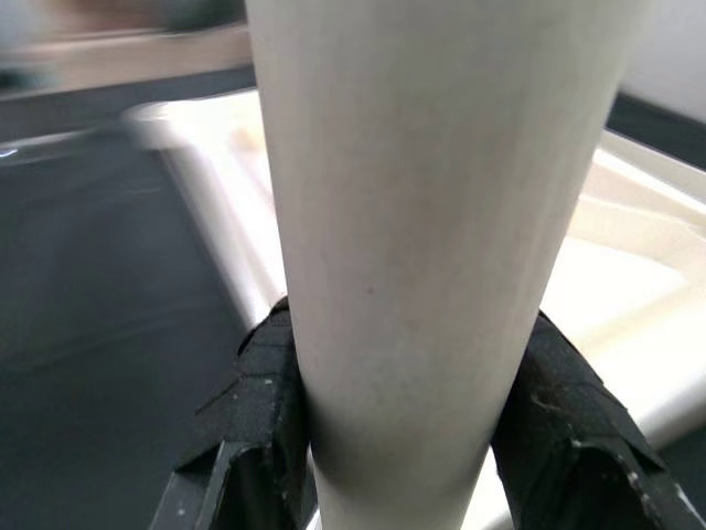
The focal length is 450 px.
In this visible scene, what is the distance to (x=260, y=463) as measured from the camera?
5.8 cm

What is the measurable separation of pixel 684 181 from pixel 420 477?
346 mm

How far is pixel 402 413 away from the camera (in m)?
0.060

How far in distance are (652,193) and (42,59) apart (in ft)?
3.240

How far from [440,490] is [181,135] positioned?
1.225ft

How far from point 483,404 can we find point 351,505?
32mm

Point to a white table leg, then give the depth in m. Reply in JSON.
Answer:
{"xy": [430, 221], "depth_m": 0.048}

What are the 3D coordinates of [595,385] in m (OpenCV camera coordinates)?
(0.034, 0.017, 0.064)

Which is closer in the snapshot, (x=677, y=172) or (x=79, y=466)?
(x=79, y=466)

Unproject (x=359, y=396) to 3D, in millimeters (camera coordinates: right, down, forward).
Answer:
(0, 18, 61)

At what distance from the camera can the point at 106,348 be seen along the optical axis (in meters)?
0.233

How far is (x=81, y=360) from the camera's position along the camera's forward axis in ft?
0.748

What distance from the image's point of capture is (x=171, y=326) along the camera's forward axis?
24.3cm

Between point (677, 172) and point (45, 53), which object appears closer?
point (677, 172)

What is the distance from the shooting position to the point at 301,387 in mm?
69

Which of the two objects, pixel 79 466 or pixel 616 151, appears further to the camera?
pixel 616 151

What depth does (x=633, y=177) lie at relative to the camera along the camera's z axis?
12.78 inches

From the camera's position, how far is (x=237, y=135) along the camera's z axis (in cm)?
36.9
